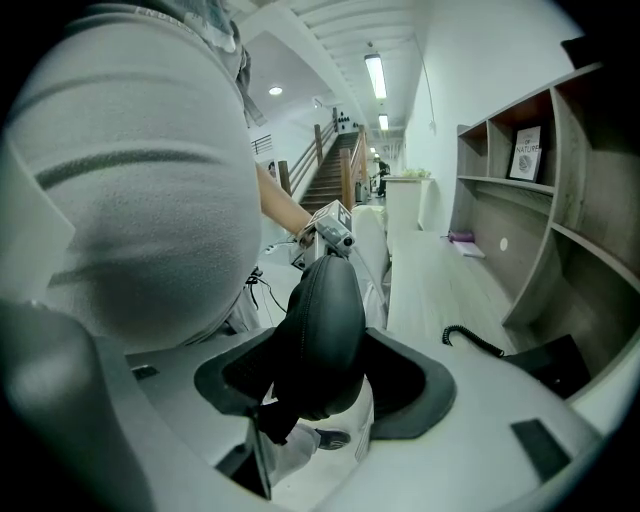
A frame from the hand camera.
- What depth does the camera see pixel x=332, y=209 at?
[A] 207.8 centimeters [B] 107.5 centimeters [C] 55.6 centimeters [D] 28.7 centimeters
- D
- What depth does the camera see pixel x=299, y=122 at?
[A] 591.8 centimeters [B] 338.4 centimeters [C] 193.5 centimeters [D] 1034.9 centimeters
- B
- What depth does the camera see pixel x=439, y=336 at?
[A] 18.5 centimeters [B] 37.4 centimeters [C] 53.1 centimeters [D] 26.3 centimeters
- D
